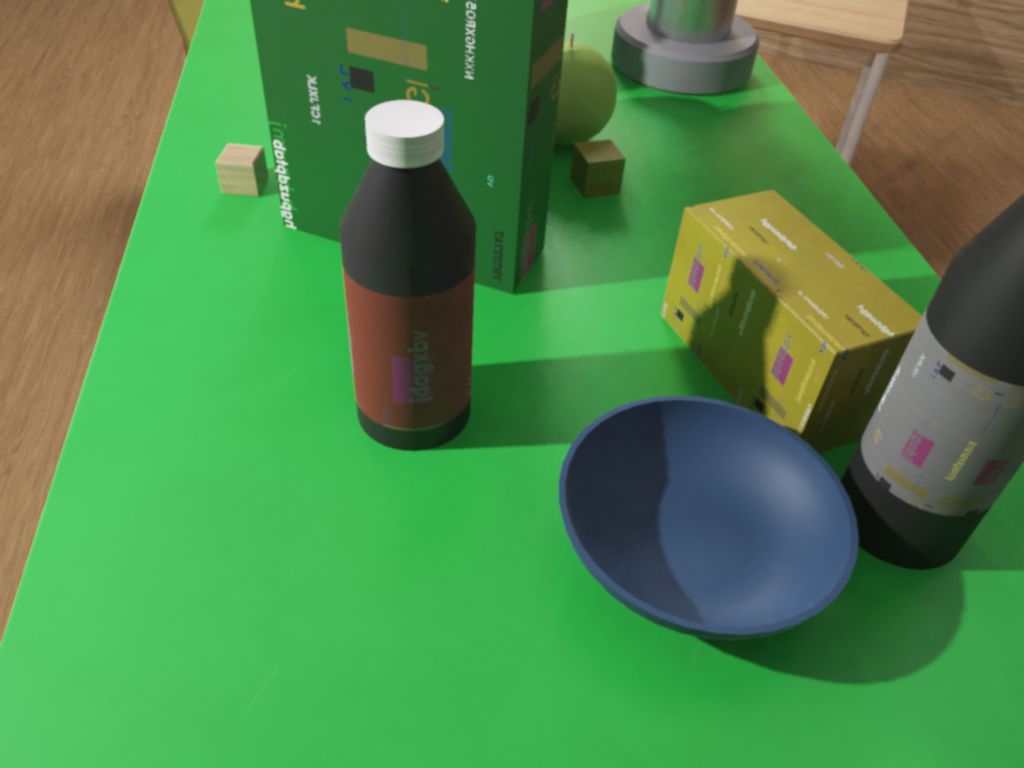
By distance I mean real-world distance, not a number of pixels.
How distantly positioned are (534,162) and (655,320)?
0.383ft

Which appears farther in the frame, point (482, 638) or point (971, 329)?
point (482, 638)

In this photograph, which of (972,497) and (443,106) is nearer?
(972,497)

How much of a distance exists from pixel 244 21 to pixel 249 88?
0.139 m

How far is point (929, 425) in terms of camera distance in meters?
0.340

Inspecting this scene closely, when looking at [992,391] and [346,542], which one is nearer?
[992,391]

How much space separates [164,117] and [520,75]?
217.1 centimetres

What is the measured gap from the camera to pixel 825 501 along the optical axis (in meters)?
0.384

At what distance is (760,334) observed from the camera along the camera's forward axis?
0.426 m

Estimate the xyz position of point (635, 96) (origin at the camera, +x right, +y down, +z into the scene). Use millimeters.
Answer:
(104, -243, 723)

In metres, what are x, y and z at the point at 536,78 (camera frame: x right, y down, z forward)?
(0.012, -0.155, 0.436)

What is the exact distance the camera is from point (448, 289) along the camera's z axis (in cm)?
36.2

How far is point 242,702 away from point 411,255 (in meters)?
0.185

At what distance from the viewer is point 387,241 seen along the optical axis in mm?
343

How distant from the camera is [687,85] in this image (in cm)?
72.0

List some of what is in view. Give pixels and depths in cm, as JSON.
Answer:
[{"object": "bottle", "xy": [409, 284], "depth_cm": 35.2}, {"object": "block", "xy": [242, 170], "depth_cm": 56.6}]

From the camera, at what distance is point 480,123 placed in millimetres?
451

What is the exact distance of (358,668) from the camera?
1.116ft
